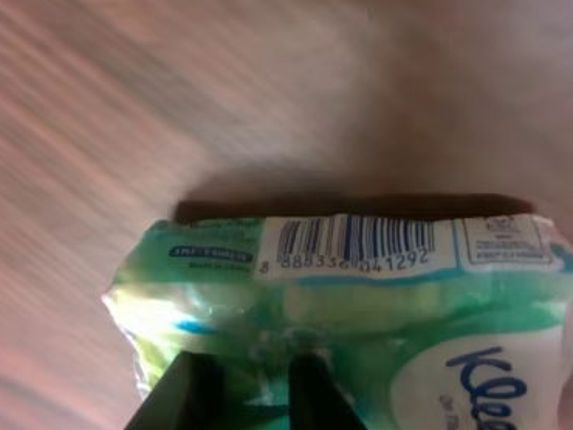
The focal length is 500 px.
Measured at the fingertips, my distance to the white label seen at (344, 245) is 1.2 inches.
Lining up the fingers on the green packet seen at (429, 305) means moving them 1.0 inches to the right and 0.9 inches up.
